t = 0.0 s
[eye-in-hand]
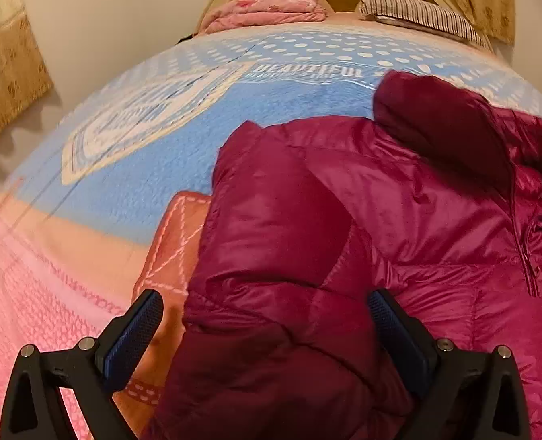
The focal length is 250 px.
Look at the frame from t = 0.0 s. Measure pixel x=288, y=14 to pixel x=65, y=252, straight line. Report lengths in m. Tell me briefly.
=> Between pixel x=288, y=14 and pixel x=65, y=252, the distance is 1.116 meters.
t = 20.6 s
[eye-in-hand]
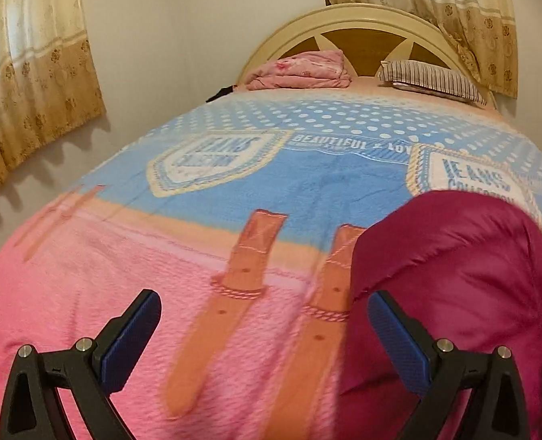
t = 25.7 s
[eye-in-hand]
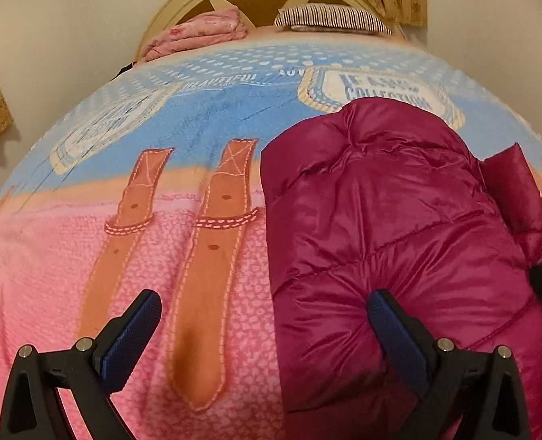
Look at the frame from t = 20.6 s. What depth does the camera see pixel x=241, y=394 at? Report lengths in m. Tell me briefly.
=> Pixel x=241, y=394 sits 0.160 meters from the camera.
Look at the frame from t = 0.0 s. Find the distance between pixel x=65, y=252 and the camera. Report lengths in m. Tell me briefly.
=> Pixel x=65, y=252 has a depth from the camera of 0.152 meters.
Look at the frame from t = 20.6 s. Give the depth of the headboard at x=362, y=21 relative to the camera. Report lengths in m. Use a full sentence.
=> From the look of it, the headboard at x=362, y=21 is 1.101 meters from the camera.
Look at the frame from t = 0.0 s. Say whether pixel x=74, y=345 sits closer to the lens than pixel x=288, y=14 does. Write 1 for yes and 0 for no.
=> 1
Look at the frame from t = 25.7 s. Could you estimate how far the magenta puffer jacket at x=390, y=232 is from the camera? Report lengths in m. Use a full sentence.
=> The camera depth at the magenta puffer jacket at x=390, y=232 is 0.114 meters.
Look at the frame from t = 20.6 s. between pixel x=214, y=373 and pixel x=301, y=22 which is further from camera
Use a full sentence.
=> Between pixel x=214, y=373 and pixel x=301, y=22, the greater distance from the camera belongs to pixel x=301, y=22.
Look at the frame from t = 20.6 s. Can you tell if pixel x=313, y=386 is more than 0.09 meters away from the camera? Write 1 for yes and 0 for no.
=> 1
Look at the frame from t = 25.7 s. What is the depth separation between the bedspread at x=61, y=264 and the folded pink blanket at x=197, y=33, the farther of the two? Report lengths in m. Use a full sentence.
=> Measured from the camera, the folded pink blanket at x=197, y=33 sits behind the bedspread at x=61, y=264 by 0.759 meters.
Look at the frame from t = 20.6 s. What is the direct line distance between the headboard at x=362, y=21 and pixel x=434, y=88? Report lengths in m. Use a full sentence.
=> Going straight from the headboard at x=362, y=21 to pixel x=434, y=88 covers 0.645 meters.
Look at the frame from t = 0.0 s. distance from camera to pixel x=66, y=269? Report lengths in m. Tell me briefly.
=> The distance from the camera to pixel x=66, y=269 is 0.140 meters.
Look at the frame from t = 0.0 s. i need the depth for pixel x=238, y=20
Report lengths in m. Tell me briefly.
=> Pixel x=238, y=20 sits 0.810 meters from the camera.
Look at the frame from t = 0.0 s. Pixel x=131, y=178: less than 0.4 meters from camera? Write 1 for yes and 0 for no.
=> 1
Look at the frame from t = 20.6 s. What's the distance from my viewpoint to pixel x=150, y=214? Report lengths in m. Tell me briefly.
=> Looking through the camera, pixel x=150, y=214 is about 0.372 meters away.
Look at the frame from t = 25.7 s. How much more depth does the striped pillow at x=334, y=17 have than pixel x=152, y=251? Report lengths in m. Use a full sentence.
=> The difference in camera distance, the striped pillow at x=334, y=17 minus pixel x=152, y=251, is 0.759 meters.
